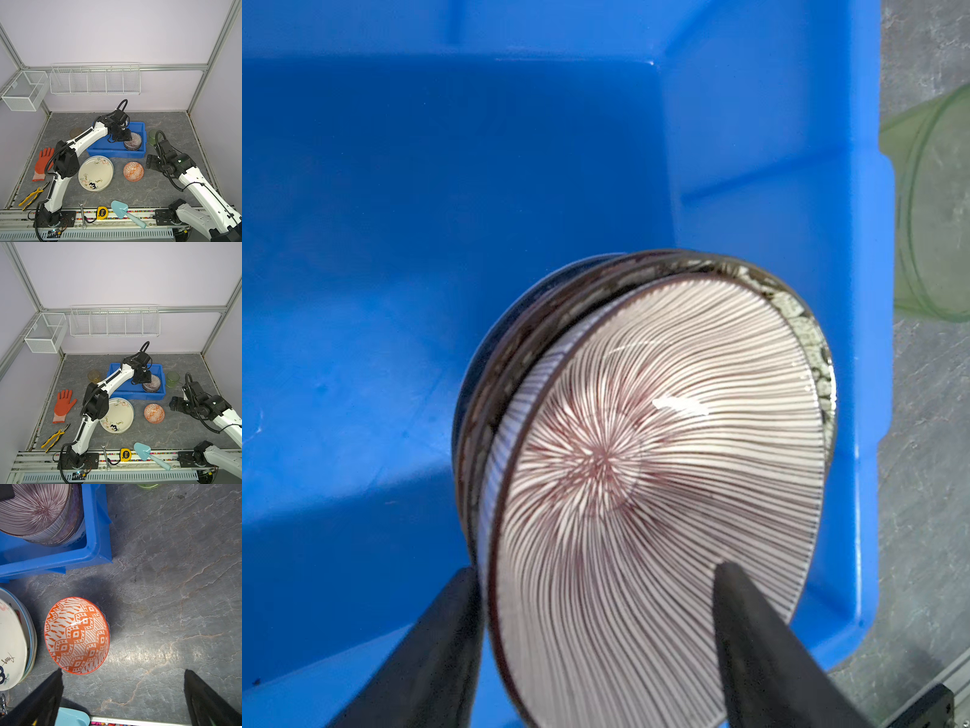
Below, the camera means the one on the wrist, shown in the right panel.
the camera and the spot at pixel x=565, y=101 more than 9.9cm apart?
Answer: yep
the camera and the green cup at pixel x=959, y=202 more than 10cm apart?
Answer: yep
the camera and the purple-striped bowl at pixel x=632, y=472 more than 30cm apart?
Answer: nope
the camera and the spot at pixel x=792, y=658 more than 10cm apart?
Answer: nope
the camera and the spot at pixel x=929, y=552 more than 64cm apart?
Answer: nope
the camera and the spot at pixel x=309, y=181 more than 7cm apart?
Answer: yep
